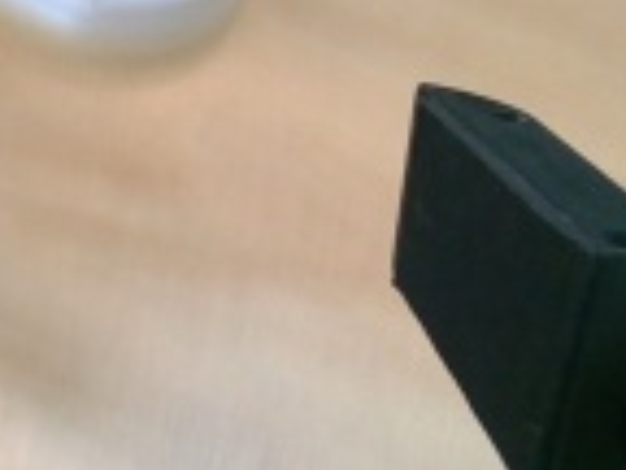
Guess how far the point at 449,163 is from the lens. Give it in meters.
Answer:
Roughly 0.098 meters.
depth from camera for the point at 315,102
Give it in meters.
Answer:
0.231 meters or so.
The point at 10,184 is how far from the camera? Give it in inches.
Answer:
Depth: 7.7 inches.
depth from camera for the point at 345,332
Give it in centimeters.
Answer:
Close to 19.4 centimeters.
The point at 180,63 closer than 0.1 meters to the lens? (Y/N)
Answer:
N
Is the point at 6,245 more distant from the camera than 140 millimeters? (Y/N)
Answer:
Y
